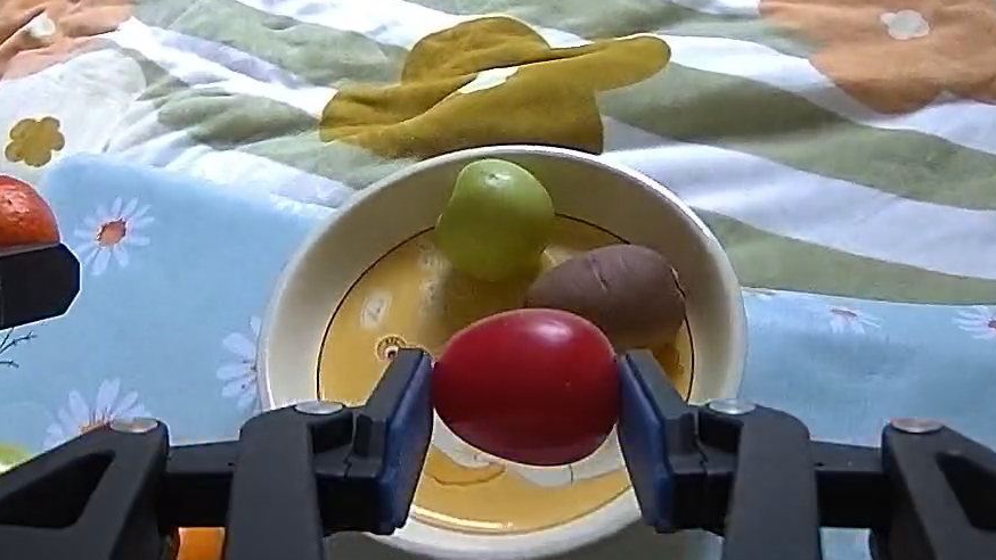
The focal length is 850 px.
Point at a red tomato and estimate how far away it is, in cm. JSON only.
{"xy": [529, 386], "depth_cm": 13.1}
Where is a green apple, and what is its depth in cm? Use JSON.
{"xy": [497, 222], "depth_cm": 36.1}
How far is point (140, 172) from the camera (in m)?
0.469
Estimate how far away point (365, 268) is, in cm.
39.2
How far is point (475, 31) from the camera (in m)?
0.826
